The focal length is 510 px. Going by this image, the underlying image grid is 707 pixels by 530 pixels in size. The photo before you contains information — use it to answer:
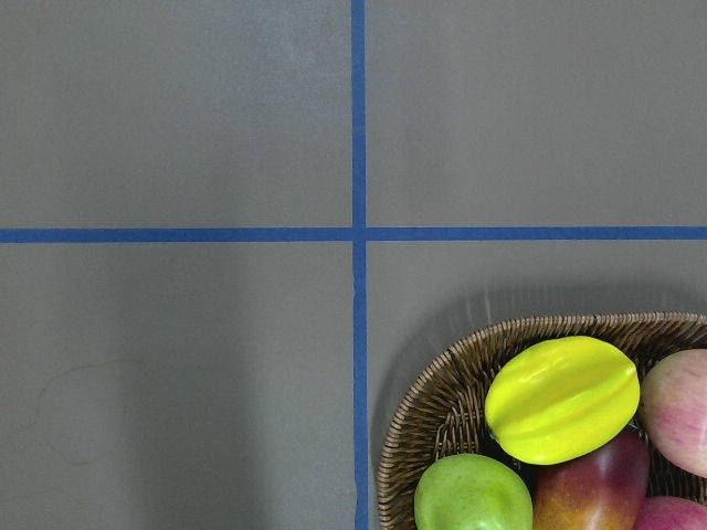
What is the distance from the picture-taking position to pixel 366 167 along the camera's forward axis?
14.88 inches

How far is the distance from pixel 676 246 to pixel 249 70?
1.154 feet

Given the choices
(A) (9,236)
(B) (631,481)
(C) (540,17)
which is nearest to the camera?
(B) (631,481)

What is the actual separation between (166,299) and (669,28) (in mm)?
437

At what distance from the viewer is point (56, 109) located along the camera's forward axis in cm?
36.3

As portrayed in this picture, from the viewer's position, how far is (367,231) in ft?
1.24

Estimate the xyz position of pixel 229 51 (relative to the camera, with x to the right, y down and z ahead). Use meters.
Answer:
(-0.091, -0.155, 0.372)

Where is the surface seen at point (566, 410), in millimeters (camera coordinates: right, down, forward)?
(135, 94, 323)

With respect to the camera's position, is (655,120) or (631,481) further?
(655,120)

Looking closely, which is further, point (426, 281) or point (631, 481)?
point (426, 281)

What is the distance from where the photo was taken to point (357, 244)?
0.38 m

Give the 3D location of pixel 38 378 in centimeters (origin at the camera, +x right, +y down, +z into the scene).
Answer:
(-22.3, 8.2, 35.9)

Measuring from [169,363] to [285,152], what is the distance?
0.17 meters

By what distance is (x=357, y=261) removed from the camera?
37.7cm

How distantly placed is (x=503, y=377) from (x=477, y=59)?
235 mm

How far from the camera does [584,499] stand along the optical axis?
31.3 cm

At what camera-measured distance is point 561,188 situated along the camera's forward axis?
0.39m

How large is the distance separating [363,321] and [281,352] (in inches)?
2.54

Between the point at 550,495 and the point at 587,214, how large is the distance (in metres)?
0.20

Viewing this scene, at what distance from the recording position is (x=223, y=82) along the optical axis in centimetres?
37.2

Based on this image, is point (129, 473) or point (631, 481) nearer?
point (631, 481)

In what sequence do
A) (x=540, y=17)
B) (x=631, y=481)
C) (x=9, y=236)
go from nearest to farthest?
1. (x=631, y=481)
2. (x=9, y=236)
3. (x=540, y=17)

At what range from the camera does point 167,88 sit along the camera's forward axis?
369 mm
